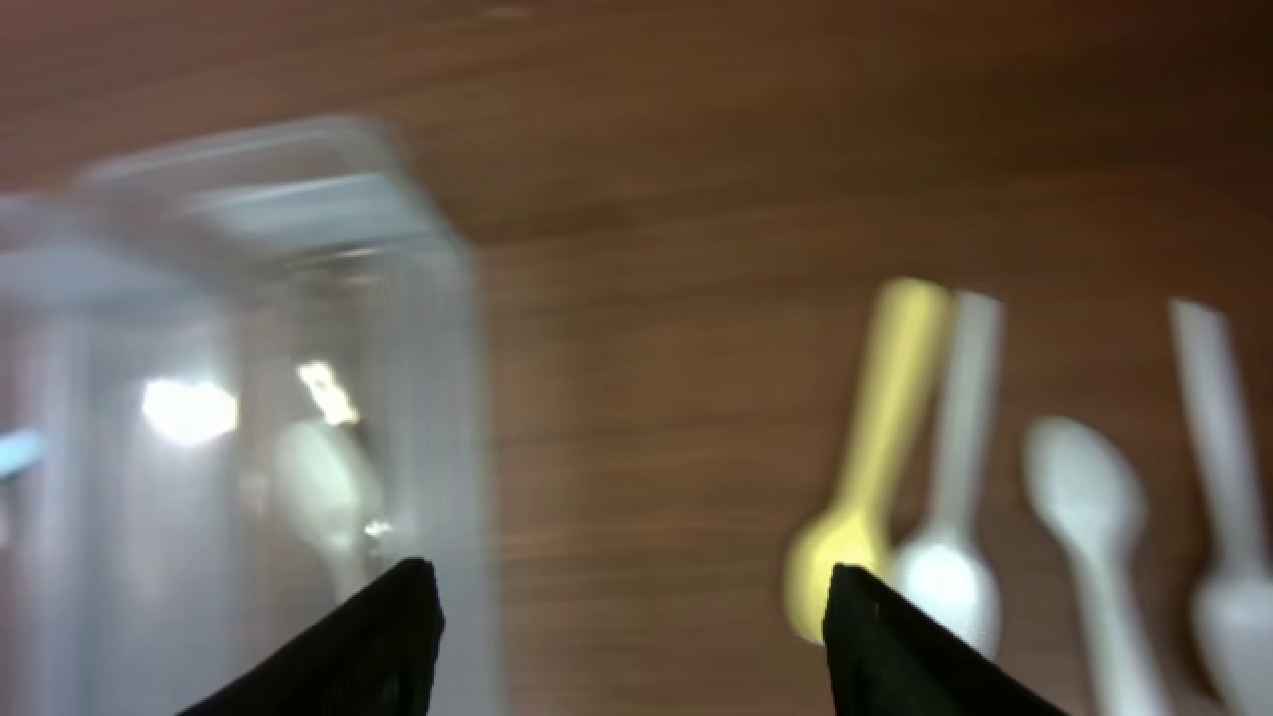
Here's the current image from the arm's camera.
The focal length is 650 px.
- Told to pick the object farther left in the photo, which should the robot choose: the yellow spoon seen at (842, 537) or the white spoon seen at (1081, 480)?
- the yellow spoon
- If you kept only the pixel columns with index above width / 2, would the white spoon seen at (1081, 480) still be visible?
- yes
